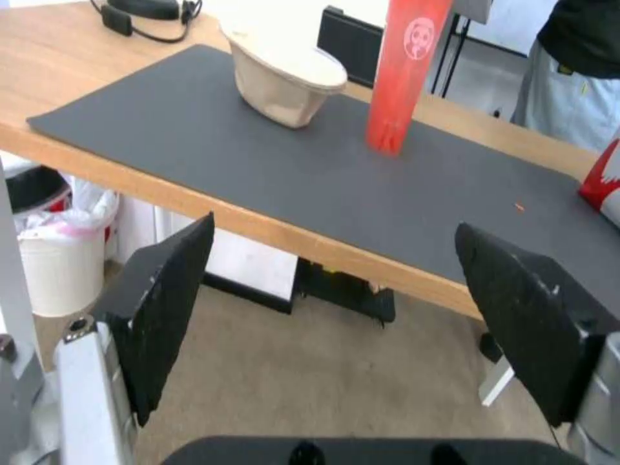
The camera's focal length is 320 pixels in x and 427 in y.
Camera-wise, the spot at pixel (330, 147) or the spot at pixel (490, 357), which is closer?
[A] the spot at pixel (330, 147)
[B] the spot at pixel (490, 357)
[A]
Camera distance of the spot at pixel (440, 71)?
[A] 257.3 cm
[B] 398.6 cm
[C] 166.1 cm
[A]
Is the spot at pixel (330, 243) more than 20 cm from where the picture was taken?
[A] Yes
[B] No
[A]
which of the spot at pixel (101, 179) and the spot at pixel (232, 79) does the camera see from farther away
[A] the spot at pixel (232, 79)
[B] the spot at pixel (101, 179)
[A]
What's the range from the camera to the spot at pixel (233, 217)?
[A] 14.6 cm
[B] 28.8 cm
[B]
